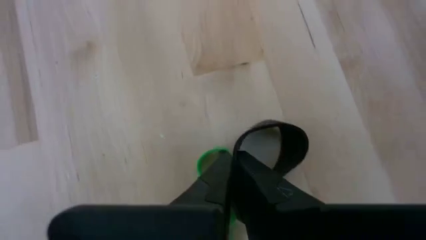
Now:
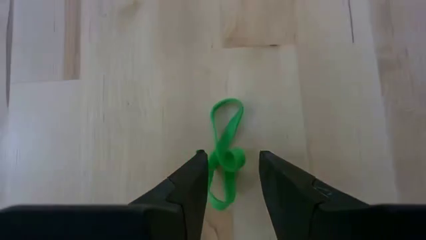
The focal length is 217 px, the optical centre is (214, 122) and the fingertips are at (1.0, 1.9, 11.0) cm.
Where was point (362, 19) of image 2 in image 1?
[316, 24]
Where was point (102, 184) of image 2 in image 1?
out of view
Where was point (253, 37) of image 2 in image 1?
[221, 59]
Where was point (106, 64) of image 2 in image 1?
[69, 116]
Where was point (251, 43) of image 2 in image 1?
[221, 65]
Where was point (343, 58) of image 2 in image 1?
[309, 64]
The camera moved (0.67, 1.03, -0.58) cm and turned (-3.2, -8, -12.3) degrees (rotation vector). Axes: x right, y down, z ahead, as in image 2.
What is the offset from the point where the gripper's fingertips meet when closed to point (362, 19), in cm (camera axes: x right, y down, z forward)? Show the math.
Match in image 1: (316, 24)
Lens distortion: small
Without the rotation = (316, 24) rotated by (3.2, 8, 12.3) degrees = (382, 30)
Disparity in x = 382 - 362 = 20 px
Pixels from centre = 382 - 214 = 168 px
Depth = (focal length * move right - pixels from centre * move ahead) / disparity = (217 * 0.67 - 168 * (-0.58)) / 20 = (145.39 - (-97.44)) / 20 = 242.83 / 20 = 12.1 cm
Right of the camera ~ 8.4 cm
Down from the camera ~ -5.8 cm
From the fingertips = (right, down, depth) - fingertips = (8.4, -5.8, 12.1) - (1.0, 1.9, 11.0) = (7.4, -7.7, 1.1) cm
Between the fingers? no
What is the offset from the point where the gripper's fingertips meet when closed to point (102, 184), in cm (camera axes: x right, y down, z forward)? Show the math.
Match in image 1: out of view, so can't triangulate
Depth ~ 12.0 cm
Right of the camera = (x - centre x) * depth / focal length = (102 - 214) * 12.0 / 217 = -6.2 cm
Down from the camera = (y - centre y) * depth / focal length = (184 - 122) * 12.0 / 217 = 3.4 cm
From the fingertips = (right, down, depth) - fingertips = (-6.2, 3.4, 12.0) - (1.0, 1.9, 11.0) = (-7.2, 1.5, 1.0) cm
Between the fingers? no
